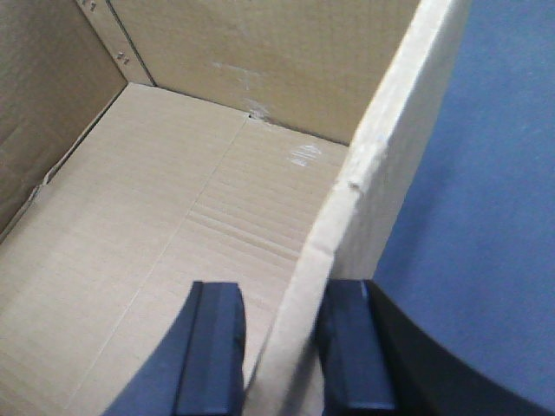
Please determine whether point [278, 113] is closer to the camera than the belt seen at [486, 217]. Yep
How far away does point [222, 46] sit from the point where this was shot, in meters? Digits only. 0.319
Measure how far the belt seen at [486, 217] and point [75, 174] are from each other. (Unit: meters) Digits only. 0.425
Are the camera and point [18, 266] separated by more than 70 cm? Nope
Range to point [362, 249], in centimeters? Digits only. 13.7
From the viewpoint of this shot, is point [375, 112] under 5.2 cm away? Nope
